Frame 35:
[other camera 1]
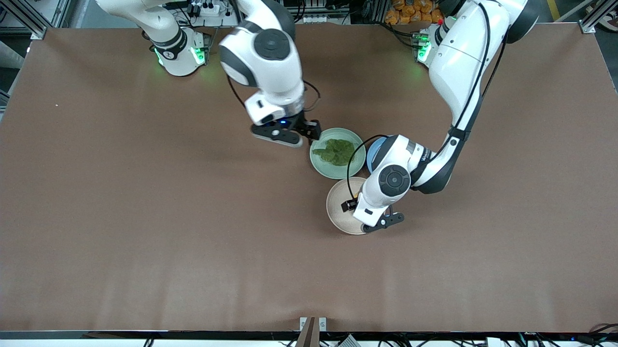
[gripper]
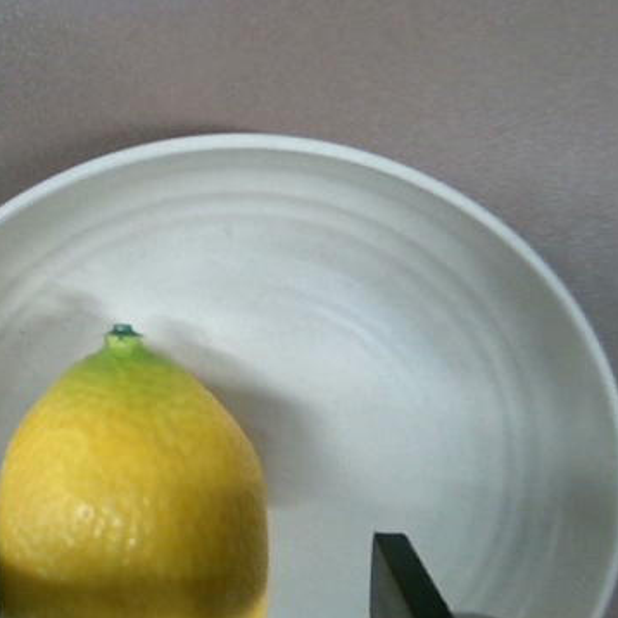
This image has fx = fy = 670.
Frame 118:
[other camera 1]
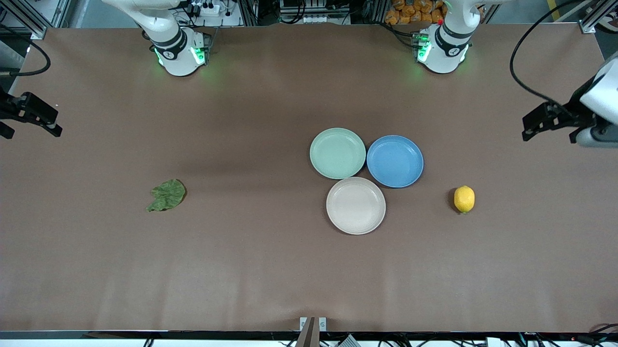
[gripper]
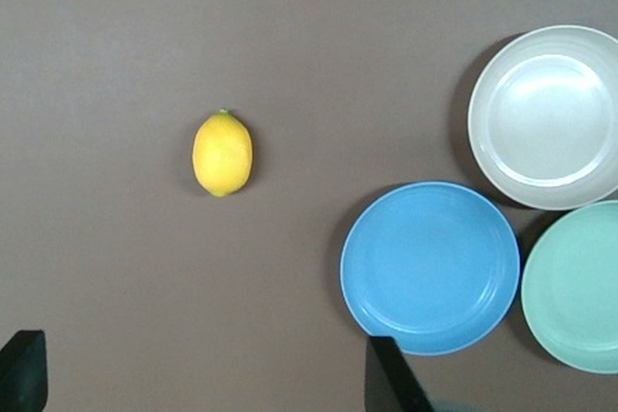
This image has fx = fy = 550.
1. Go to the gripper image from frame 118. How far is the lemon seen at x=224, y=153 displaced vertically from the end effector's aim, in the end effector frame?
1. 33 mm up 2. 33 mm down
1
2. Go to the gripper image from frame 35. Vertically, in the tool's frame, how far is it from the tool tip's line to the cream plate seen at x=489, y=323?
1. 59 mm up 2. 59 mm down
1
